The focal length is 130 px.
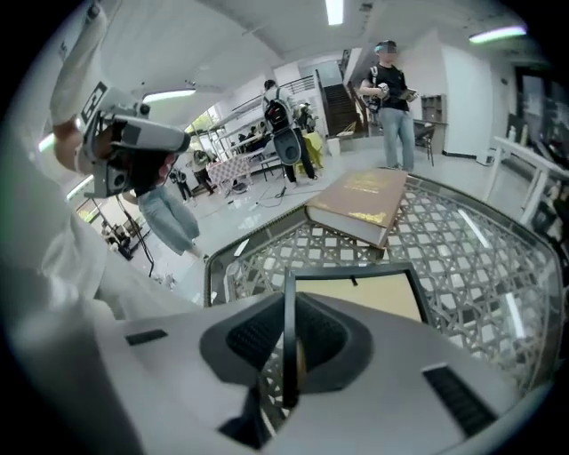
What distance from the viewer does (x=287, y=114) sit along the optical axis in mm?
1327

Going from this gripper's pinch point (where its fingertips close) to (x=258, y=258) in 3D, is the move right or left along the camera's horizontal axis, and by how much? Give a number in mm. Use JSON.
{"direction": "left", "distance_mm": 57}

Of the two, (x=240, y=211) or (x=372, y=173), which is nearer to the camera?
(x=372, y=173)

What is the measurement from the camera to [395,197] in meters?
0.192

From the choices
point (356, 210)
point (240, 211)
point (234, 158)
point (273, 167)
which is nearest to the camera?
point (356, 210)

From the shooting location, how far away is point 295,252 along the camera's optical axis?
251 millimetres

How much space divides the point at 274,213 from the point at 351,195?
1486mm

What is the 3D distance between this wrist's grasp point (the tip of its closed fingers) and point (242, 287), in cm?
15.2

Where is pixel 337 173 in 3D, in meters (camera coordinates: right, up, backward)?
(0.794, 0.858, -2.064)

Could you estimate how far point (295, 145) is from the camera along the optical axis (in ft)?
5.071

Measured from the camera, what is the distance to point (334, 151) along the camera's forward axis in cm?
286.2

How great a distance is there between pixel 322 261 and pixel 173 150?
0.259 metres

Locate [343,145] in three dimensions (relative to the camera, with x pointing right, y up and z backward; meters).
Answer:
(1.367, 2.027, -2.945)

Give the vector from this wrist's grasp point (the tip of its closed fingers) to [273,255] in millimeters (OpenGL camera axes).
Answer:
(-25, -7, -155)

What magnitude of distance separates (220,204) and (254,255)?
2.817 meters

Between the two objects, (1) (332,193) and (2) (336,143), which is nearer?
(1) (332,193)

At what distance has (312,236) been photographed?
0.883ft

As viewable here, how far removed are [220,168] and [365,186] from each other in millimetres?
2995

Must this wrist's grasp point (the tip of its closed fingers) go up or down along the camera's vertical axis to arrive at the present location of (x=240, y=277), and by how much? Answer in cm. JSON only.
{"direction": "down", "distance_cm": 4.8}

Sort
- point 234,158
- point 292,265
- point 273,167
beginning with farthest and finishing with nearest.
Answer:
1. point 273,167
2. point 234,158
3. point 292,265

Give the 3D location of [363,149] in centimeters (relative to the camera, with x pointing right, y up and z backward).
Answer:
(180.7, 185.9, -277.8)

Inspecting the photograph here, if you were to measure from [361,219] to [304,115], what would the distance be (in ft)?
13.507

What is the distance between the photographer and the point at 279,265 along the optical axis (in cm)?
24.0

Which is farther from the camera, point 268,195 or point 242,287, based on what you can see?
point 268,195

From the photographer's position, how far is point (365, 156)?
7.792ft

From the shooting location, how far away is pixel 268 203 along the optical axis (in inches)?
76.88

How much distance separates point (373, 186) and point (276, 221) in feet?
0.768
